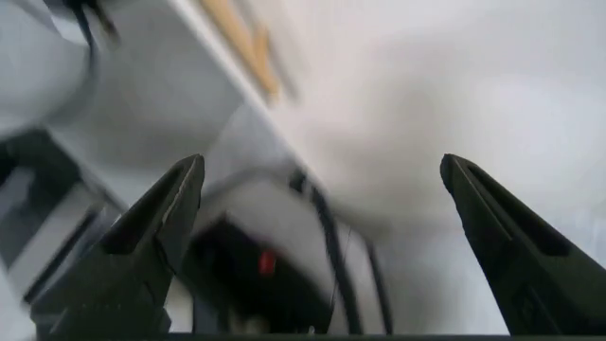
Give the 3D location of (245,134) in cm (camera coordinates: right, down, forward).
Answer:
(-18.0, -11.3, 96.7)

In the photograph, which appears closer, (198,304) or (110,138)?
(198,304)

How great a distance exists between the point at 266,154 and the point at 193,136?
8.32 inches

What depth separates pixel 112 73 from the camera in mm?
636

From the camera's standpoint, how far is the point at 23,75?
1.772 feet

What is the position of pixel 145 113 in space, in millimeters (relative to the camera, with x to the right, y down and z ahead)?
(-377, -136, 734)

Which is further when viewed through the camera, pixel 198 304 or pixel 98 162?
pixel 98 162

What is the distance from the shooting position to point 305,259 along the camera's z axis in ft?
2.237

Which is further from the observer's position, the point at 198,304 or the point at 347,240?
the point at 347,240

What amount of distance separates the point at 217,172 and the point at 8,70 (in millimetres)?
539

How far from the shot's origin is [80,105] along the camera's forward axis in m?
0.631

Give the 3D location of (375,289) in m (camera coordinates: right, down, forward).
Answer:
(0.156, 0.259, 0.673)

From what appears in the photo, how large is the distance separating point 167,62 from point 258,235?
44.2cm

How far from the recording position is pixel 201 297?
493mm

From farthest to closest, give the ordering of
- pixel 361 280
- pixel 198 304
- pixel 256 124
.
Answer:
1. pixel 256 124
2. pixel 361 280
3. pixel 198 304

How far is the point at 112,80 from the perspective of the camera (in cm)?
64.4

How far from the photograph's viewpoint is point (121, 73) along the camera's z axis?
2.127 feet

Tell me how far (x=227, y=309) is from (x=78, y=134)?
1.623 ft

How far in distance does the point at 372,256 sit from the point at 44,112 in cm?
73.8

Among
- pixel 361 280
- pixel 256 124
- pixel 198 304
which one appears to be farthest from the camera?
pixel 256 124

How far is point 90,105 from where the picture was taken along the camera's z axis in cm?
64.3

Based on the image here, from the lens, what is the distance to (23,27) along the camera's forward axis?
50.6 centimetres

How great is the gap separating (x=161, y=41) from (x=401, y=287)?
2.419ft
